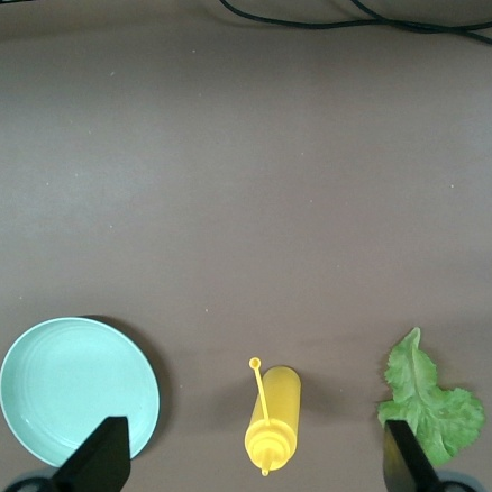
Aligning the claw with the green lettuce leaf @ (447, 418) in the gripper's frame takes 202 mm right and 155 mm down.
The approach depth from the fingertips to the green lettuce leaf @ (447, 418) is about 333 mm.
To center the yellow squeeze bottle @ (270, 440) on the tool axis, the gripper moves 4 mm left and 114 mm down.
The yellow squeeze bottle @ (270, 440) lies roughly 236 mm from the fingertips.
